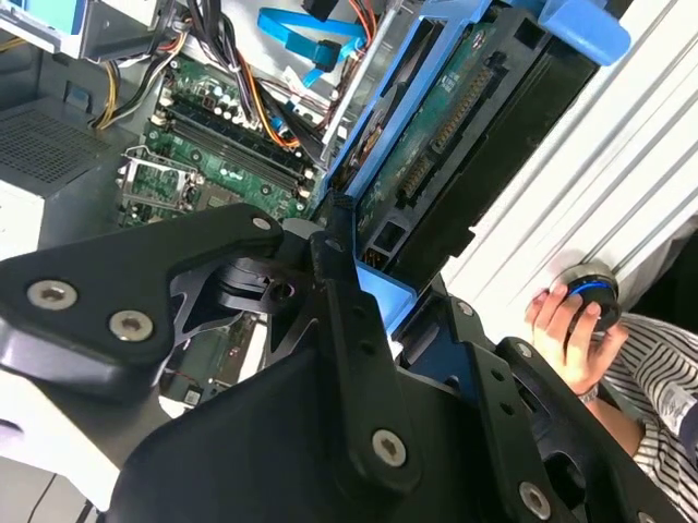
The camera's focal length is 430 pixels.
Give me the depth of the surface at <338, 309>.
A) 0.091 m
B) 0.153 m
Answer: A
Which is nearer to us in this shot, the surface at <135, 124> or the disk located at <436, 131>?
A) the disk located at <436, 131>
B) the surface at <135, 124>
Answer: A
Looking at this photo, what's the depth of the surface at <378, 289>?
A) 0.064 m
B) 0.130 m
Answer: B
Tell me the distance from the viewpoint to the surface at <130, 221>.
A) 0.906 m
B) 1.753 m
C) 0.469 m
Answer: C
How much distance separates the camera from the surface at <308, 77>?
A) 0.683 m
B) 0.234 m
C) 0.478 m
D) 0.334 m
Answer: D
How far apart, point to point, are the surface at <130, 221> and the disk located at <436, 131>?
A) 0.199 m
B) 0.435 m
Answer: B
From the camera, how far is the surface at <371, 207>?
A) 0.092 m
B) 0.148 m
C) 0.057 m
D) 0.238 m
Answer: B
